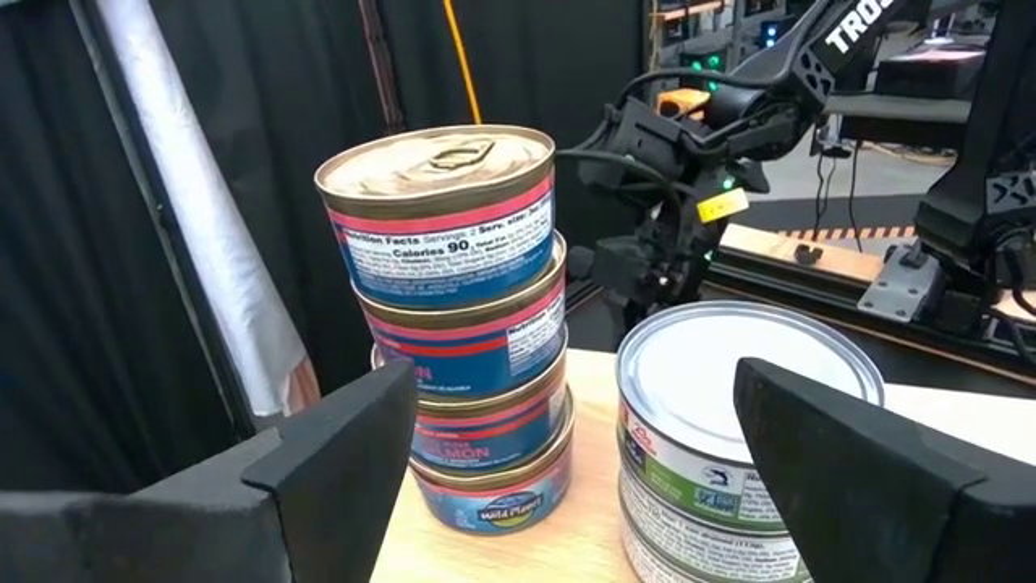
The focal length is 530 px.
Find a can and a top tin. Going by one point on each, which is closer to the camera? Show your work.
Can: at (437, 193), depth ≈ 15.9 cm
Top tin: at (682, 350), depth ≈ 19.9 cm
Compare the depths: 15.9 < 19.9
Closer: can
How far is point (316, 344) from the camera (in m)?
1.357
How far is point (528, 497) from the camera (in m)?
0.235
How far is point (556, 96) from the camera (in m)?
1.839
